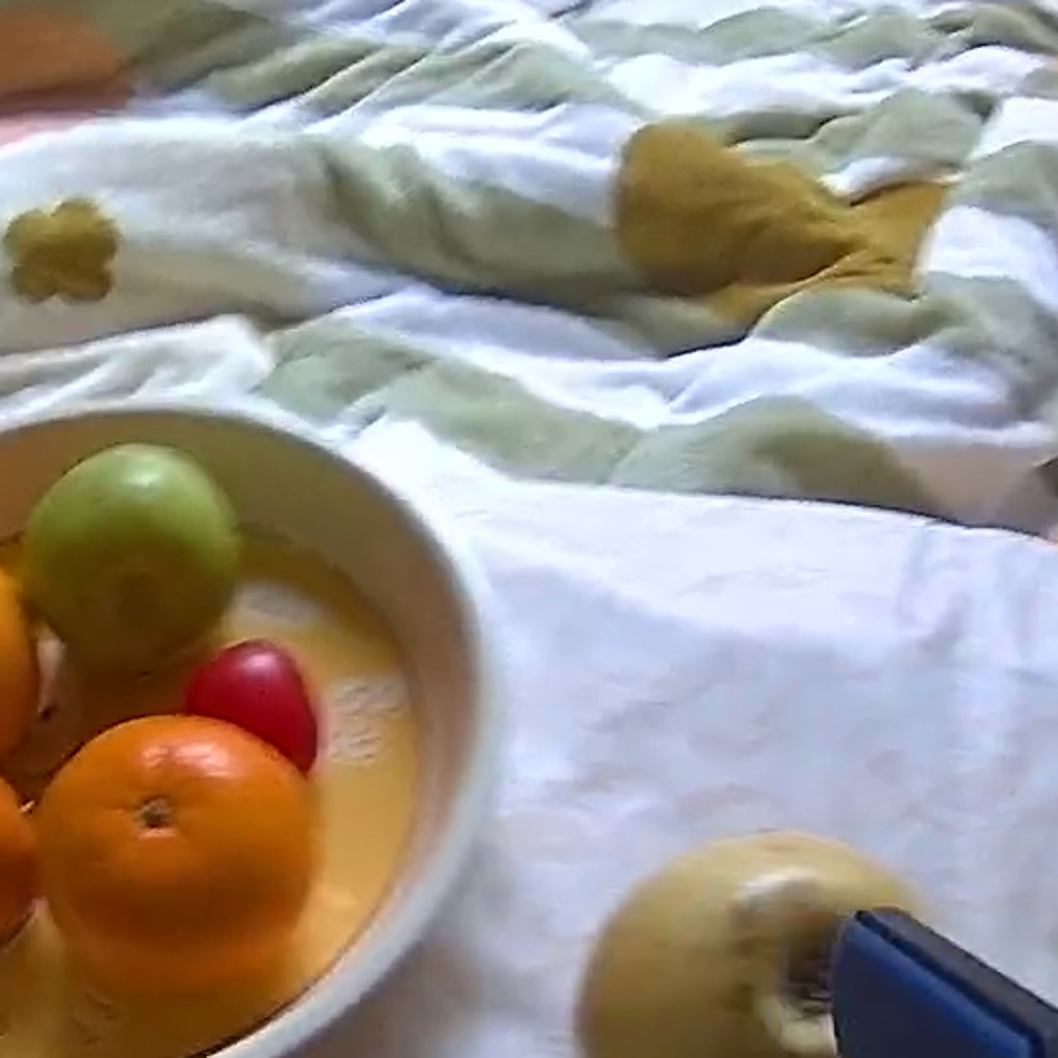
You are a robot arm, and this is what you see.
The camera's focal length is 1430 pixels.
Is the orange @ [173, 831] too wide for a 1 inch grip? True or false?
true
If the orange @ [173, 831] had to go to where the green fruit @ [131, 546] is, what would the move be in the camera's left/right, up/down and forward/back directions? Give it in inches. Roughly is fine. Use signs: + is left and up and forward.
[1, 2, 2]
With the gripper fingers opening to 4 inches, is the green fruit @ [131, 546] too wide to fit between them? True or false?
false
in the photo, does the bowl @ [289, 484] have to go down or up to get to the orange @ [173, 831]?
down
